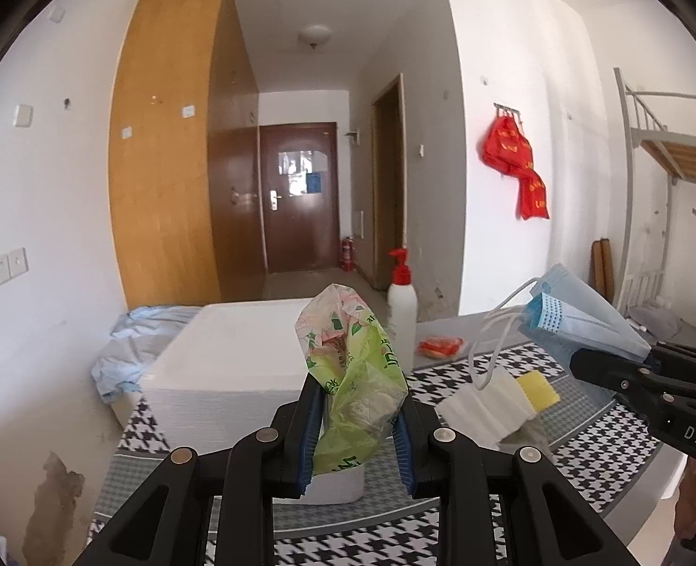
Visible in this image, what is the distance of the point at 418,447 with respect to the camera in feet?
0.24

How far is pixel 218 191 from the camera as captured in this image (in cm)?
140.4

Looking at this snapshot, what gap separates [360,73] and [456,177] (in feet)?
7.88

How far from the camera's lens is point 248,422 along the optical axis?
18.4 cm

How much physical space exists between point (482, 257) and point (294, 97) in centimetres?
331.4

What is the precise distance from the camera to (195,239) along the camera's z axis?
1252 mm

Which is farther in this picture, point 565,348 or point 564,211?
point 564,211

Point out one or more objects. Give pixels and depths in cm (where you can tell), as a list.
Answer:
- masks [582,317]: 11.2 cm
- white folded mask [484,406]: 32.3 cm
- houndstooth cloth [352,556]

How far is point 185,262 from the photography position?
50.00 inches

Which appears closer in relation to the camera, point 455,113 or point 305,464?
point 305,464

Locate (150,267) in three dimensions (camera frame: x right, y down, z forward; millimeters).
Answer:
(-1015, -98, 1230)

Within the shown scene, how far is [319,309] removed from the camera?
13.5 centimetres

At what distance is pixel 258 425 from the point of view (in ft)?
0.61

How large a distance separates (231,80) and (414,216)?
64.67 inches

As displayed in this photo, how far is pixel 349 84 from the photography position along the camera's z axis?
3154 mm

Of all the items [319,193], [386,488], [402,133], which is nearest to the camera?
[386,488]

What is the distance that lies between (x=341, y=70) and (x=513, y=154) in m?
2.55

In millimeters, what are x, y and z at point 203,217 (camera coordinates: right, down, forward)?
(-687, -321, 1231)
